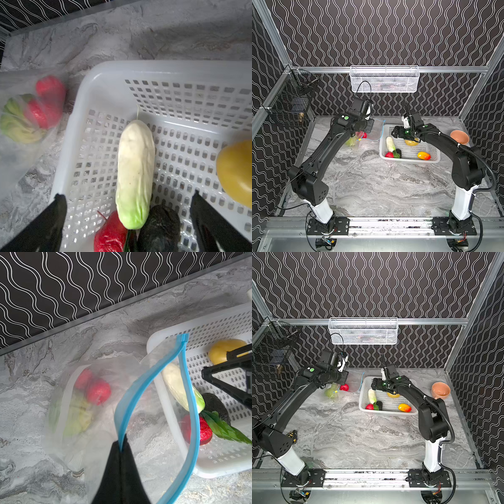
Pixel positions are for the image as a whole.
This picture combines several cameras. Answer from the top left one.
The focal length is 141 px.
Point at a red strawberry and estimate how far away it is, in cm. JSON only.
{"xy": [111, 235], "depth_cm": 17.6}
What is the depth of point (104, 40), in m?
0.30
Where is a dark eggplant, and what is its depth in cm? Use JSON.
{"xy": [159, 229], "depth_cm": 16.4}
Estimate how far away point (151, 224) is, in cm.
17.0
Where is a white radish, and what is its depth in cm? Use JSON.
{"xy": [135, 170], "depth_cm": 17.8}
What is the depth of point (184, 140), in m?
0.20
